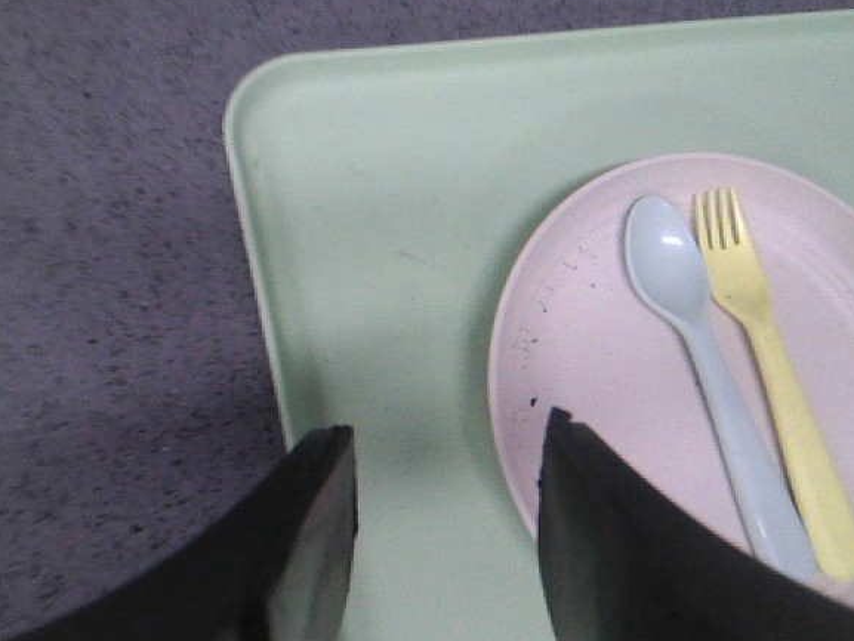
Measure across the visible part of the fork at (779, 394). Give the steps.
True size ≈ 16.1 cm
Endpoints: (705, 193), (849, 579)
Size in the image = √((849 - 705)² + (579 - 193)²) = 412 px
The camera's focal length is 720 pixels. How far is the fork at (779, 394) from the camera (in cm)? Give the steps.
Depth = focal length × true size / size in the image = 720 × 16.1 / 412 = 28.1 cm
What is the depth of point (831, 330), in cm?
31.3
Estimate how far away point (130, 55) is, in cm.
29.2
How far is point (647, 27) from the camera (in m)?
0.336
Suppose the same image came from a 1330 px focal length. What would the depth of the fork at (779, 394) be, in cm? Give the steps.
Depth = focal length × true size / size in the image = 1330 × 16.1 / 412 = 52.0 cm
